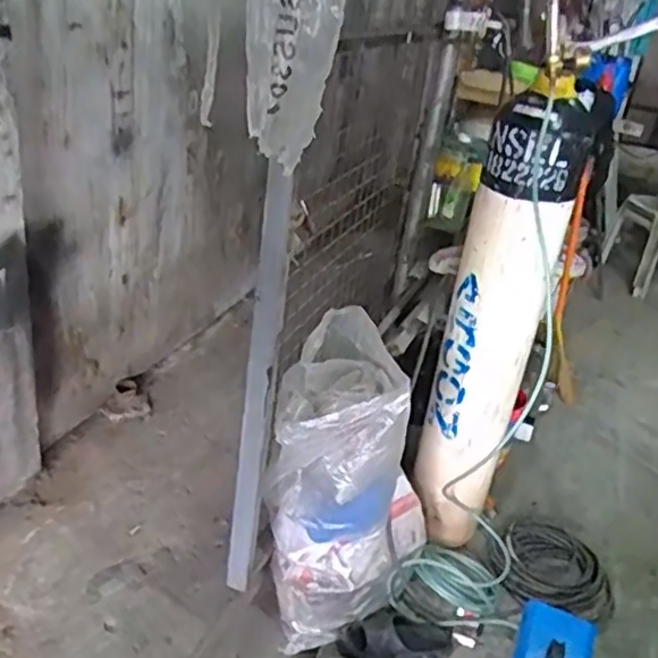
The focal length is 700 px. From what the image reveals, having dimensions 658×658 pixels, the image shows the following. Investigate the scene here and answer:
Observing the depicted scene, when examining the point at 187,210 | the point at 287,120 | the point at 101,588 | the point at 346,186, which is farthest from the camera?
the point at 187,210

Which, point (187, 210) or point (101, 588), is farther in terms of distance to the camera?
point (187, 210)

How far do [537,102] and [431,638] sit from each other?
128.1 centimetres

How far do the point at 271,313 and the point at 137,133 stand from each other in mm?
1222

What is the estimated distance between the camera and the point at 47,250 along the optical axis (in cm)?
213.1

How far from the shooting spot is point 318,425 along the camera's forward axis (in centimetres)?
145.0

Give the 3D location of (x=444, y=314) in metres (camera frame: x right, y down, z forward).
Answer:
(0.302, -0.037, 1.836)

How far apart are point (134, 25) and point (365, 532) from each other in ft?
5.277

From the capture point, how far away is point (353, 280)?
197.8cm

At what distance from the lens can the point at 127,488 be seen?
2.218 meters

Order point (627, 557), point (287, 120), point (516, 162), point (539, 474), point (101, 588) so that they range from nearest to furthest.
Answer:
point (287, 120)
point (516, 162)
point (101, 588)
point (627, 557)
point (539, 474)

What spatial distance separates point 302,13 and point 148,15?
187.5cm

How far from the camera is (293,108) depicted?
586 mm

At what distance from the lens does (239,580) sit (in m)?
1.655

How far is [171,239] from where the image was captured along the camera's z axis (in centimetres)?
269.5

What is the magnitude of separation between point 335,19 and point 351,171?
108.2 centimetres

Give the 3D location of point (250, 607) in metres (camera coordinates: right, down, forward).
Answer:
(-0.201, 0.710, 1.788)

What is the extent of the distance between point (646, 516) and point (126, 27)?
2.199 m

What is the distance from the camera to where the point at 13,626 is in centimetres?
171.5

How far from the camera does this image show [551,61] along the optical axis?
4.412ft

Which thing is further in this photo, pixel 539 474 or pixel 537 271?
pixel 539 474

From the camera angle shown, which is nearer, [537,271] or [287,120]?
[287,120]

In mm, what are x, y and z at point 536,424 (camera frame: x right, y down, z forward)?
(779, 361, 2639)
